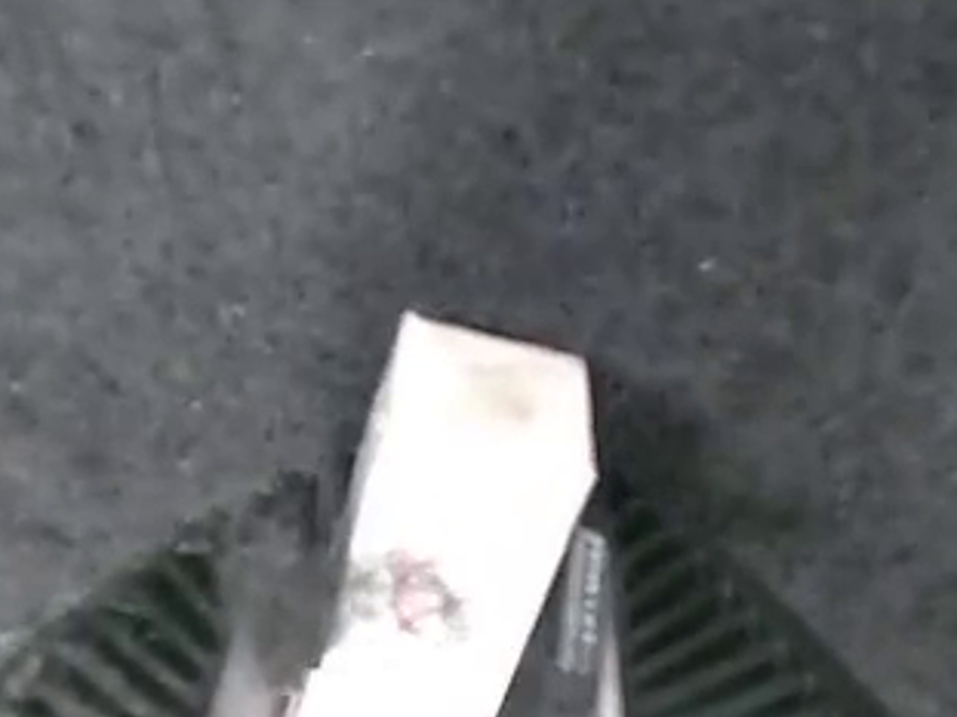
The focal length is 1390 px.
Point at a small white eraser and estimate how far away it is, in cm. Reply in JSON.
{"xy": [472, 481], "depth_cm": 10.8}
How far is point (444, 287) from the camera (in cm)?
10.9
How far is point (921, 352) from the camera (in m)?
0.108
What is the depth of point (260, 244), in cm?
10.9
